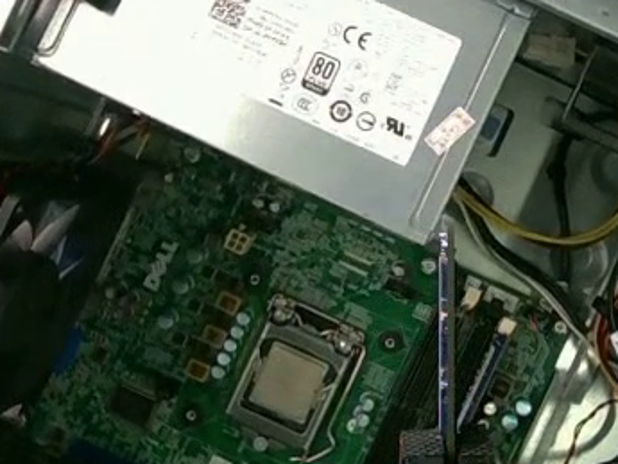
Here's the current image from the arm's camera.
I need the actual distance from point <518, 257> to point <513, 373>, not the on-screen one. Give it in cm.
around 5.8 centimeters
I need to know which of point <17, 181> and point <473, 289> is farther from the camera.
point <473, 289>
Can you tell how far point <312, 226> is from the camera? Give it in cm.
around 36.1 centimeters
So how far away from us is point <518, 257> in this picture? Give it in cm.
around 34.9 centimeters
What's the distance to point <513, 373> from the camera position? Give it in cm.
around 34.9 centimeters
